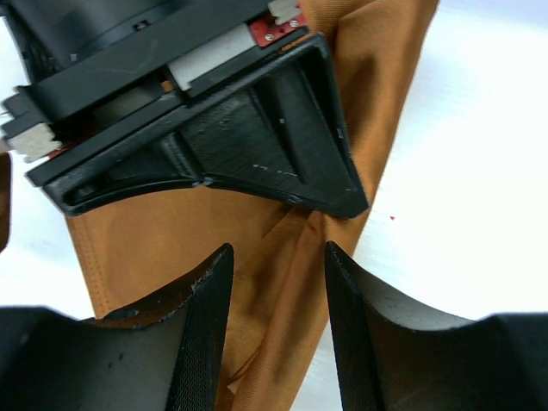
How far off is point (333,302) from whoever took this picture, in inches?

5.1in

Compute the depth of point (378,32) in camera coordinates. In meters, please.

0.172m

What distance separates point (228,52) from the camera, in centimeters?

10.7cm

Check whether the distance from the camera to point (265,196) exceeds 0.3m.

no

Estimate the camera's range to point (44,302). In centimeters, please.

22.1cm

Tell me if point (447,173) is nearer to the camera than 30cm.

yes

